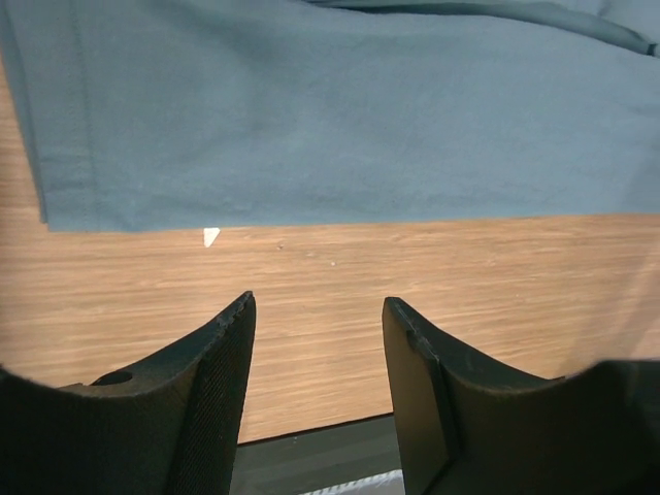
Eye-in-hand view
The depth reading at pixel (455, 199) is 296 mm.
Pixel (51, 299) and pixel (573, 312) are 487 mm apart.
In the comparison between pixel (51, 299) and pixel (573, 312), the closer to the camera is pixel (51, 299).
